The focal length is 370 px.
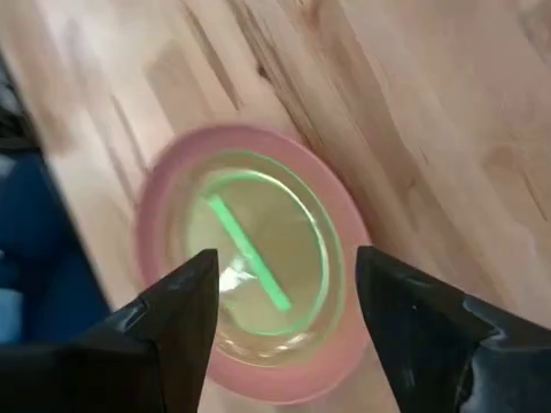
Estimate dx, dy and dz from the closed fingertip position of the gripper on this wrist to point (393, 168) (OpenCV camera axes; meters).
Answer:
(0.063, -0.040, 0.106)

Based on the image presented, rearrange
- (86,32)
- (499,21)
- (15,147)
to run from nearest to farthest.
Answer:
(499,21) → (86,32) → (15,147)

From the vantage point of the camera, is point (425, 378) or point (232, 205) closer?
point (425, 378)

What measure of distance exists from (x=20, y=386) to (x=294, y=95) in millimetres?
225

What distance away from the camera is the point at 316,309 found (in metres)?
0.257

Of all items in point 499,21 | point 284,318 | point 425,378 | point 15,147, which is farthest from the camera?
point 15,147

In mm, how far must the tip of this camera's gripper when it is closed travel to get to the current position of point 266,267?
165

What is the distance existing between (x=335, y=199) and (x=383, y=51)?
8.9 centimetres

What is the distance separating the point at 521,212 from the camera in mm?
190

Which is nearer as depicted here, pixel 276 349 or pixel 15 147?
pixel 276 349

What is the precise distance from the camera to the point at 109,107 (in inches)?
12.75

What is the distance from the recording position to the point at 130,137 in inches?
12.48

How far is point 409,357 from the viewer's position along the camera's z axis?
0.079m

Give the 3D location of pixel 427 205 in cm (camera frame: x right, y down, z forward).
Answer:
(8.4, 0.0, 21.0)

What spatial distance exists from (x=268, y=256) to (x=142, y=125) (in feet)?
0.509

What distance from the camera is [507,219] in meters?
0.193

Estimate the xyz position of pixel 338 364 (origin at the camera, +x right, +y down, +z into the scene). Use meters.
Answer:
(0.042, 0.108, 0.256)

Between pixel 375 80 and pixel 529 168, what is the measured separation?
0.289ft

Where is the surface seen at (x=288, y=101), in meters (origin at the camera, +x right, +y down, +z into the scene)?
(0.008, -0.068, 0.239)

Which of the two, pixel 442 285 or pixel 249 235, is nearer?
pixel 442 285

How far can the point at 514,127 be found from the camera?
0.184m

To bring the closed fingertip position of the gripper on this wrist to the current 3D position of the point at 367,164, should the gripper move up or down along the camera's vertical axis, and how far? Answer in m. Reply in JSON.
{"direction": "up", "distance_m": 0.043}

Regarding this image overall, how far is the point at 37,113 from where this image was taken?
38.3cm

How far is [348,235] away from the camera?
0.236 m

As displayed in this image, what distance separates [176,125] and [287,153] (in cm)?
10.1

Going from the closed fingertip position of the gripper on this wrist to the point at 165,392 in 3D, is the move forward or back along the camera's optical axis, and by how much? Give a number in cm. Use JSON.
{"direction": "back", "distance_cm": 4.6}

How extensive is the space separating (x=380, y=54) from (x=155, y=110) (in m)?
0.180
